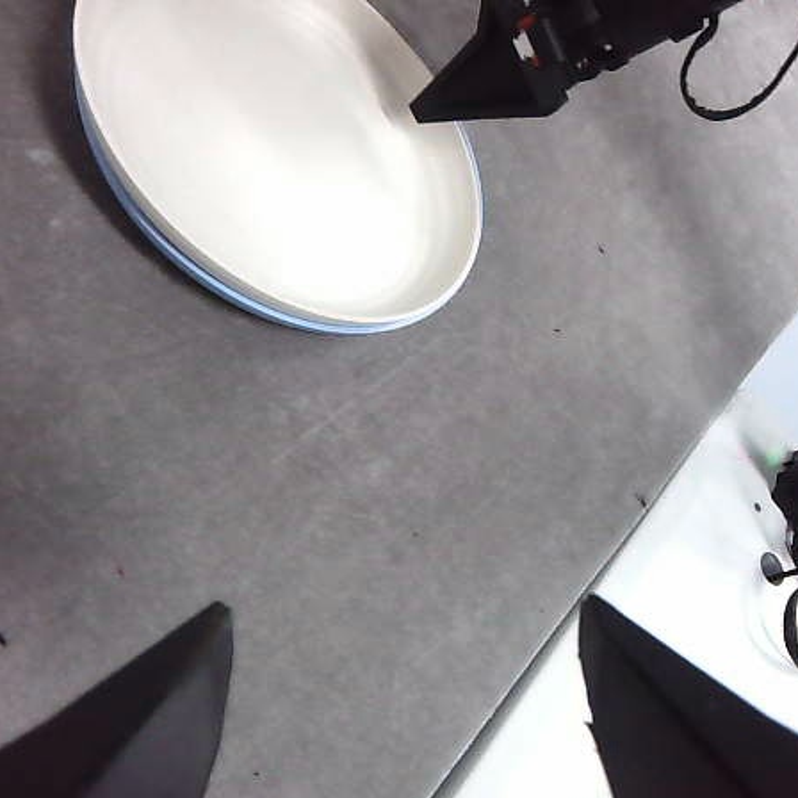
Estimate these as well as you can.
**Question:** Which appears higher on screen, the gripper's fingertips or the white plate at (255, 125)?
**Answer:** The white plate at (255, 125)

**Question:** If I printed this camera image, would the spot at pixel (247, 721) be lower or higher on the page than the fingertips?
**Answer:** Lower

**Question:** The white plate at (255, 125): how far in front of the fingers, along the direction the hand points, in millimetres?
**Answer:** 307mm

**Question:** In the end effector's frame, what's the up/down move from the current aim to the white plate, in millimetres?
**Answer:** Up: 71mm

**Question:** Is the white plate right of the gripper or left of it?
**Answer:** Left

